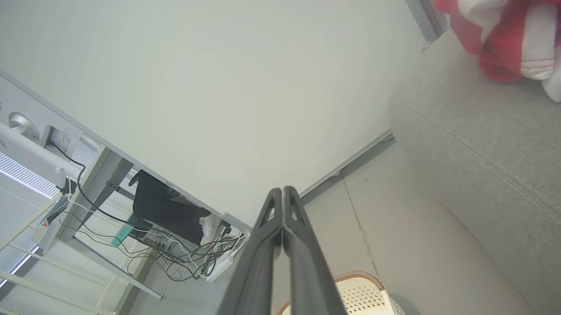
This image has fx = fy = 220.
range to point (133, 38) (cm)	58.9
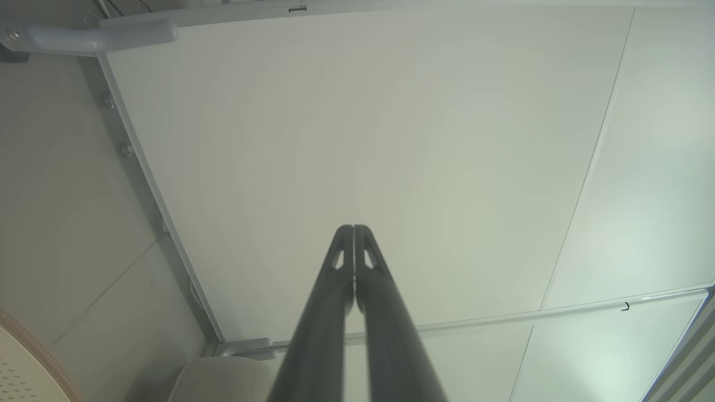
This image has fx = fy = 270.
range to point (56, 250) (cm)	48.8
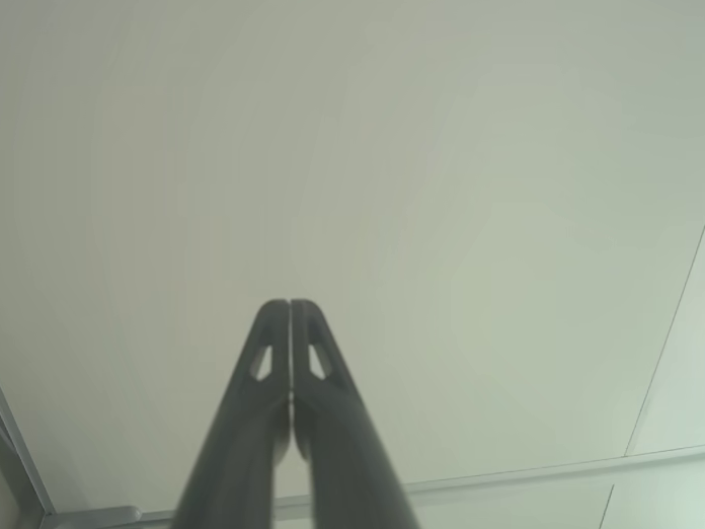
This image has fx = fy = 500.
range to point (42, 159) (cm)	62.1
